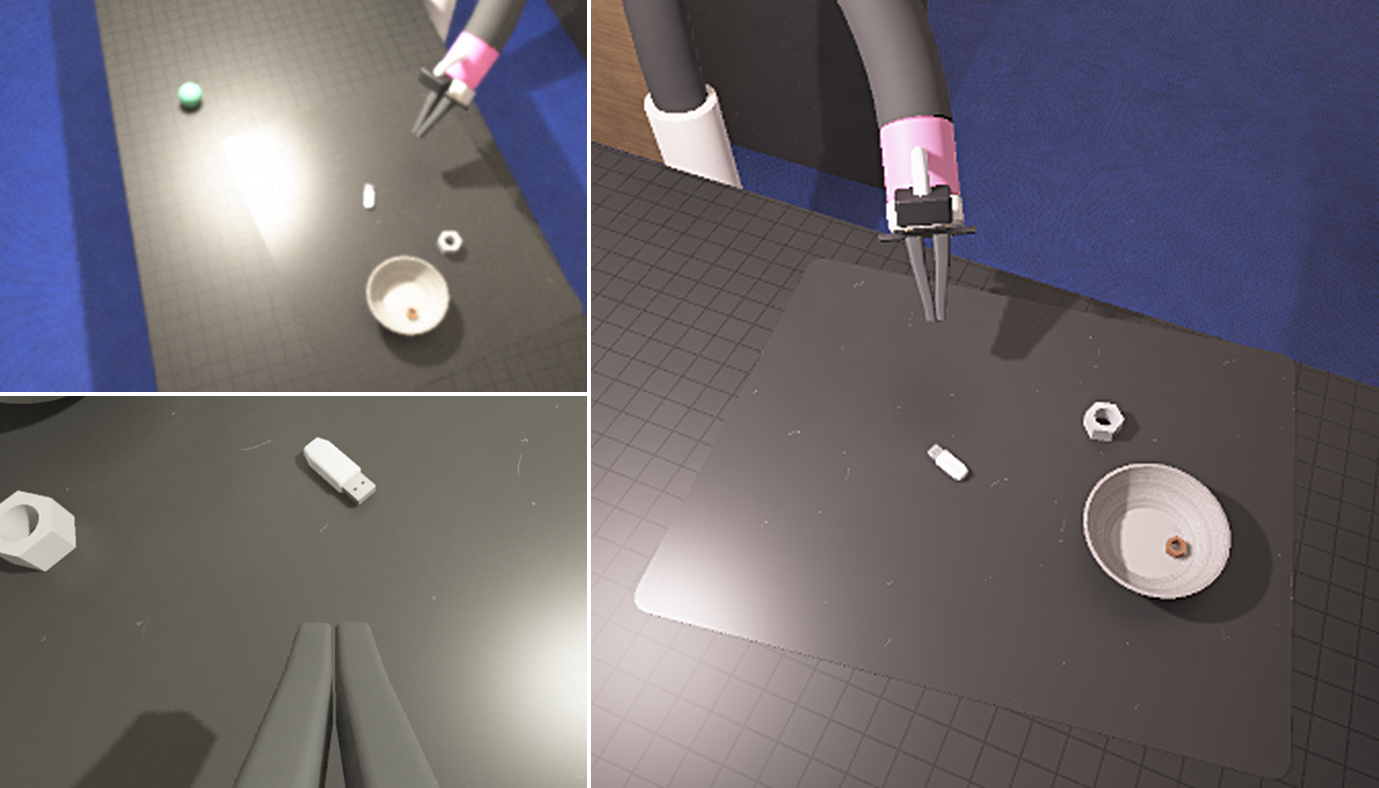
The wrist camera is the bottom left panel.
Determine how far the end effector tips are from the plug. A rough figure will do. 0.13 m
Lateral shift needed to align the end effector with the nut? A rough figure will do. 0.16 m to the left
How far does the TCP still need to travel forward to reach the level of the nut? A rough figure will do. 0.12 m
